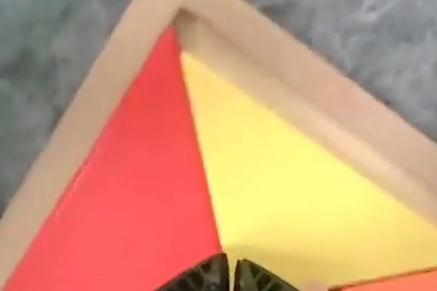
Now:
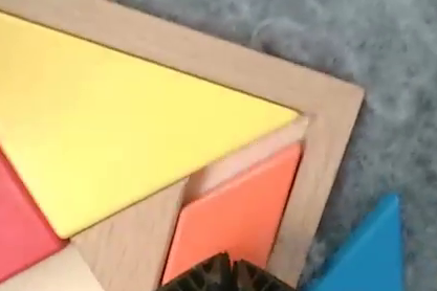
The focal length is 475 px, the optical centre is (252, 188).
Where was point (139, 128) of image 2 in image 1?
[353, 203]
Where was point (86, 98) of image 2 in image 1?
[315, 165]
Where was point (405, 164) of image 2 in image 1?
out of view
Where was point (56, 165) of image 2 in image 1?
[268, 215]
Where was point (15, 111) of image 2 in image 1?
[249, 159]
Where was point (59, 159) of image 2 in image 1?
[272, 211]
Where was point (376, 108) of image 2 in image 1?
out of view
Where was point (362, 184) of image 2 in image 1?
out of view
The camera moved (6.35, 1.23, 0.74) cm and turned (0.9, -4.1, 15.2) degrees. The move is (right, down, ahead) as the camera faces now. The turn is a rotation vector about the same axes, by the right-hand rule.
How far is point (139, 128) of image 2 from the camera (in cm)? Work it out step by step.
Match in image 1: (353, 203)
Lens distortion: small
Corrected for the turn = (353, 203) rotated by (-0.9, 4.1, -15.2) degrees = (390, 179)
Shift in x = 390 − 139 = 251 px
Pixels from centre = 390 − 252 = 138 px
Depth = (focal length × move right − pixels from centre × move ahead) / shift = (475 × 6.35 − 138 × 0.74) / 251 = (3016.25 − 102.12) / 251 = 2914.13 / 251 = 11.6 cm
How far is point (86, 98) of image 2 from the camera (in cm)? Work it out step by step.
Match in image 1: (315, 165)
Lens distortion: small
Corrected for the turn = (315, 165) rotated by (-0.9, 4.1, -15.2) degrees = (342, 152)
Shift in x = 342 − 86 = 256 px
Pixels from centre = 342 − 252 = 90 px
Depth = (focal length × move right − pixels from centre × move ahead) / shift = (475 × 6.35 − 90 × 0.74) / 256 = (3016.25 − 66.6) / 256 = 2949.65 / 256 = 11.5 cm
